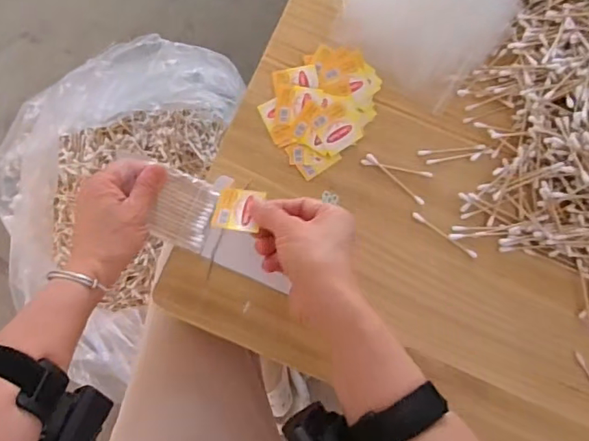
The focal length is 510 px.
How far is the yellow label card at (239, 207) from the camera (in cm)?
44.0
